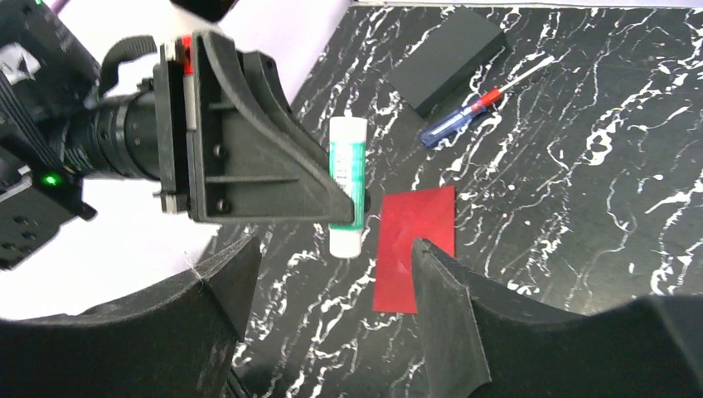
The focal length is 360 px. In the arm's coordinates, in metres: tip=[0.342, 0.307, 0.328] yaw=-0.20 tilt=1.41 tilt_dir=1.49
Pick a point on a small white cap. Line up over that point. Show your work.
Small white cap: at (345, 240)
Spot straight below the gripper: (514, 334)
Gap right in the image ≈ -0.021 m
Gap up in the image ≈ 0.020 m
Image right, in the arm's axes = (cos(yaw), sin(yaw)) = (cos(-0.20), sin(-0.20)) = (0.980, -0.199)
Image up, in the arm's axes = (-sin(yaw), cos(yaw)) = (0.199, 0.980)
Move = gap right × image right + gap up × image up = -0.021 × (0.980, -0.199) + 0.020 × (0.199, 0.980) = (-0.017, 0.024) m
Goal = tip + move = (0.342, 0.307) + (-0.017, 0.024) = (0.325, 0.331) m
Length of the move = √((-0.017)² + 0.024²) = 0.029 m
Already lined up (within 0.02 m)? 0.029 ≥ 0.02, so no
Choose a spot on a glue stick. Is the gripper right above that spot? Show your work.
Glue stick: at (347, 128)
Spot straight below the gripper: (514, 334)
Gap right in the image ≈ 0.002 m
Gap up in the image ≈ 0.066 m
Image right, in the arm's axes = (cos(yaw), sin(yaw)) = (cos(-0.20), sin(-0.20)) = (0.980, -0.199)
Image up, in the arm's axes = (-sin(yaw), cos(yaw)) = (0.199, 0.980)
Move = gap right × image right + gap up × image up = 0.002 × (0.980, -0.199) + 0.066 × (0.199, 0.980) = (0.015, 0.064) m
Goal = tip + move = (0.342, 0.307) + (0.015, 0.064) = (0.357, 0.371) m
Length of the move = √(0.015² + 0.064²) = 0.066 m
Lined up (within 0.02 m)? 0.066 ≥ 0.02, so no
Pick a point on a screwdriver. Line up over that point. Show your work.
Screwdriver: at (460, 118)
Spot straight below the gripper: (514, 334)
Gap right in the image ≈ -0.006 m
Gap up in the image ≈ 0.280 m
Image right, in the arm's axes = (cos(yaw), sin(yaw)) = (cos(-0.20), sin(-0.20)) = (0.980, -0.199)
Image up, in the arm's axes = (-sin(yaw), cos(yaw)) = (0.199, 0.980)
Move = gap right × image right + gap up × image up = -0.006 × (0.980, -0.199) + 0.280 × (0.199, 0.980) = (0.050, 0.276) m
Goal = tip + move = (0.342, 0.307) + (0.050, 0.276) = (0.392, 0.583) m
Length of the move = √(0.050² + 0.276²) = 0.280 m
Already lined up (within 0.02 m)? 0.280 ≥ 0.02, so no
